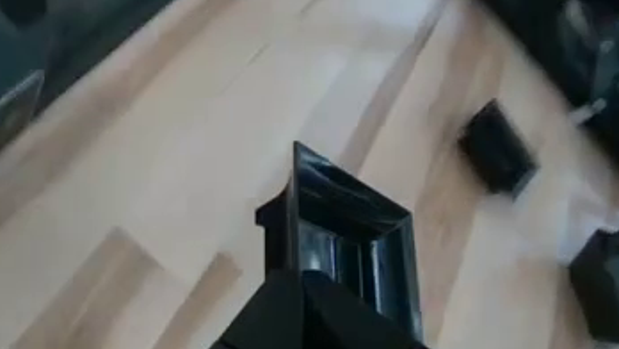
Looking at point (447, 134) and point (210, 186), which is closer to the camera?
point (210, 186)

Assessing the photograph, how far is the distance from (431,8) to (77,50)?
12.65 inches

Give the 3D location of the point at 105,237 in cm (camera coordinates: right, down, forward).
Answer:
(-9.3, 2.9, 25.2)

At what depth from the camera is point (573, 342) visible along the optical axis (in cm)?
41.2

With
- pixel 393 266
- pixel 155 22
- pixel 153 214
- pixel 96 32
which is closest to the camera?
pixel 393 266

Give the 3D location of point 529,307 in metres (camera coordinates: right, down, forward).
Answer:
(0.146, 0.090, 0.403)

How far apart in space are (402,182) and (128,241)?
0.193 metres

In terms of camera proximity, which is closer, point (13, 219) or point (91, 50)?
point (13, 219)

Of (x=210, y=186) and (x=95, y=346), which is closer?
(x=95, y=346)

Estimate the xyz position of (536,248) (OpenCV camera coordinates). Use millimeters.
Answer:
(162, 54, 436)

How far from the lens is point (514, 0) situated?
0.542 m

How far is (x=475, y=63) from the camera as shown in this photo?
50.3 cm

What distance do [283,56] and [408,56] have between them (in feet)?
0.399

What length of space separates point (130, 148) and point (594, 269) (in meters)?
0.331

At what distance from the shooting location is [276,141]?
336 millimetres

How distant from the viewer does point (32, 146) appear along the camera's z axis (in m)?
0.248

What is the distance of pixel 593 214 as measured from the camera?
50.2 cm

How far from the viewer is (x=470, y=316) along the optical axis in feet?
1.198

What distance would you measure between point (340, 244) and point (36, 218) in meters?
0.159

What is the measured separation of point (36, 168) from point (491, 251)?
297mm

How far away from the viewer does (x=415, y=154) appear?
0.404 meters

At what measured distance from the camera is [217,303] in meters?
0.270

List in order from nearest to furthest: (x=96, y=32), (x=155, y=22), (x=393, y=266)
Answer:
(x=393, y=266), (x=96, y=32), (x=155, y=22)
